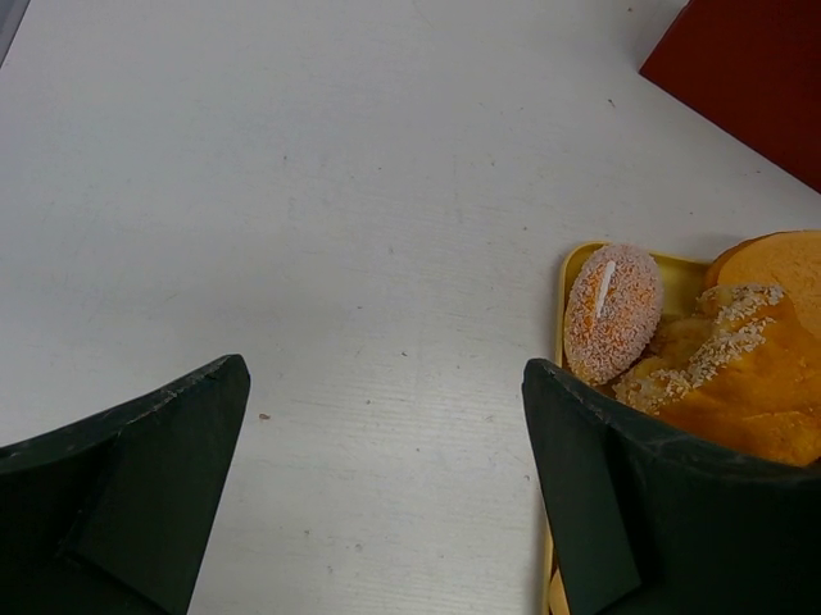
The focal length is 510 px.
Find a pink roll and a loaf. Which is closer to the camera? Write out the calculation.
Pink roll: pixel (612, 311), depth ~ 34.4 cm
Loaf: pixel (744, 385), depth ~ 27.8 cm
Comparison: 27.8 < 34.4
Closer: loaf
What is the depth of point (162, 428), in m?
0.096
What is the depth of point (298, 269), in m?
0.373
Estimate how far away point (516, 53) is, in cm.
46.4
